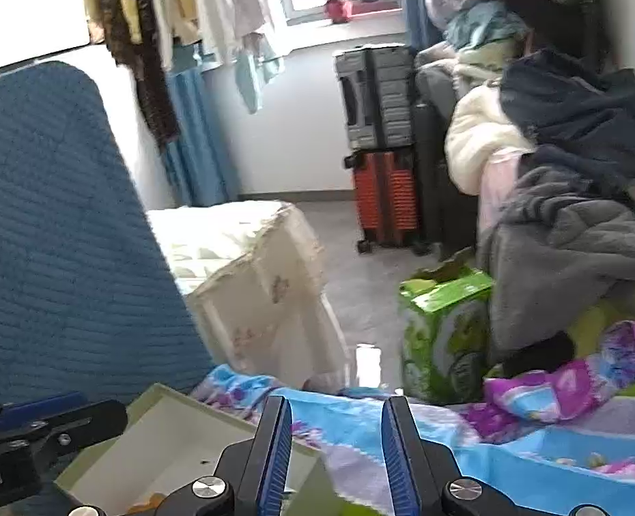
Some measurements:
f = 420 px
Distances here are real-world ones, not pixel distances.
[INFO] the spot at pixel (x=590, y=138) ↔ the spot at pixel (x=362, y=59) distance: 0.95 m
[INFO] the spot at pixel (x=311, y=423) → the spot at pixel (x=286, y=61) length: 2.09 m
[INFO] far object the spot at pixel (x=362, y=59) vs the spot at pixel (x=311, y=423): the spot at pixel (x=362, y=59)
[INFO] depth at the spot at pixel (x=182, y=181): 2.45 m
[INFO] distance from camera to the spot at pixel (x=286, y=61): 2.12 m
